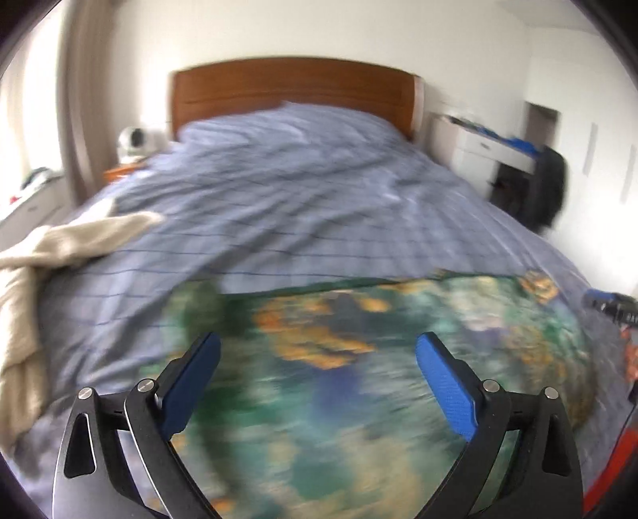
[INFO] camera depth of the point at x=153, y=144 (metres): 1.5
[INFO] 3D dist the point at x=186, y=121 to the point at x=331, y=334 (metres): 1.8
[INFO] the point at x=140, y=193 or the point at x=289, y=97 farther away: point at x=289, y=97
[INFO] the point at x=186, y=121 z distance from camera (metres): 1.3
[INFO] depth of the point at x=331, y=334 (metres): 0.2
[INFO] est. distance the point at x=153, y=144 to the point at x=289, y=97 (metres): 1.2
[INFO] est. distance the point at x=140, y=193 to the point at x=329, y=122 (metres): 1.1
